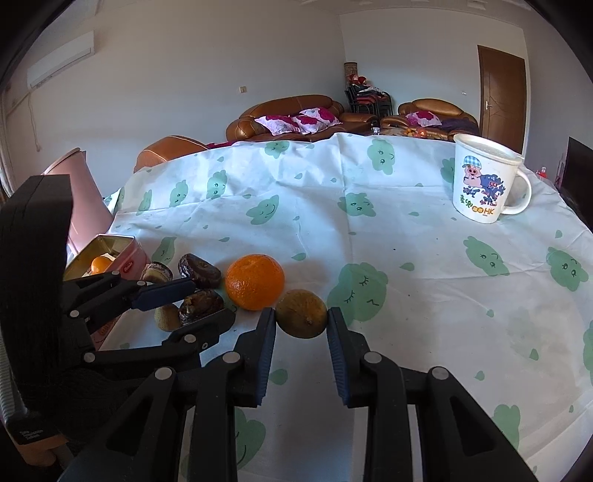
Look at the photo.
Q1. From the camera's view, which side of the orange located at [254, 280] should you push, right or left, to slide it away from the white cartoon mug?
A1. right

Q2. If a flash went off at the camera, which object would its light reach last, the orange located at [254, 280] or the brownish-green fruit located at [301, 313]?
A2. the orange

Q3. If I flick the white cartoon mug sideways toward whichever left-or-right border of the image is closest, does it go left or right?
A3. right

